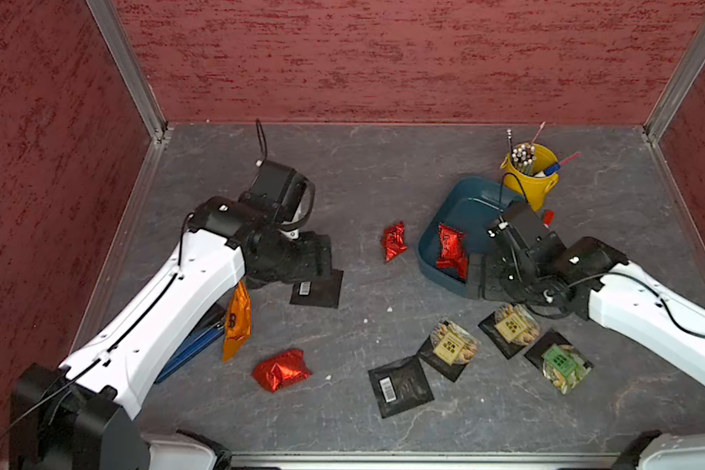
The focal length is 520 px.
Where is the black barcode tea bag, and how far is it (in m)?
(402, 384), 0.858 m
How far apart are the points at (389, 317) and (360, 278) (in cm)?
9.7
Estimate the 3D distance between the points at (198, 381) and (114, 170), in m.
0.491
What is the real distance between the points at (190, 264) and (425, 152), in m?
0.748
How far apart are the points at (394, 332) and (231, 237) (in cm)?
46.5
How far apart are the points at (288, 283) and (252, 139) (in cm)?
57.2
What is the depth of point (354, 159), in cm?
117.8
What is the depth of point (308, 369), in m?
0.875
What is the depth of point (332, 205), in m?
1.081
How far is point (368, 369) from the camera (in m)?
0.875
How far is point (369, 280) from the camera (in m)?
0.983
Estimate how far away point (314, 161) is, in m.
1.170
